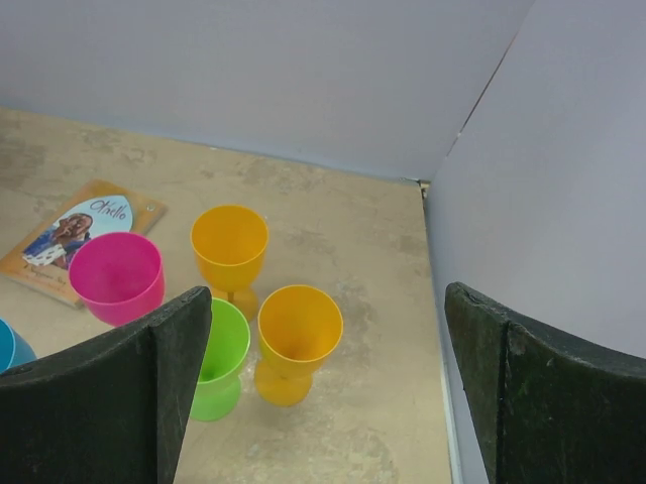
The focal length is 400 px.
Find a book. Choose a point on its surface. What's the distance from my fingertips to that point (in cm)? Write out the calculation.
Where the fingertips would meet: at (326, 289), depth: about 15.0 cm
Book: at (102, 209), depth: about 60.1 cm
Forward = object depth - fingertip depth = 60.1 - 15.0 = 45.1 cm
Right of the fingertips: about -34.7 cm
Down from the fingertips: about -7.4 cm
Straight-line distance = sqrt(forward^2 + right^2 + down^2) = sqrt(45.1^2 + (-34.7)^2 + (-7.4)^2) = 57.4 cm
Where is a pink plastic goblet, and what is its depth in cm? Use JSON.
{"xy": [115, 269], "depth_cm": 42.8}
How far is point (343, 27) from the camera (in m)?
0.588
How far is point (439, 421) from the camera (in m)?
0.525
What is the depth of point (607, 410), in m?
0.062
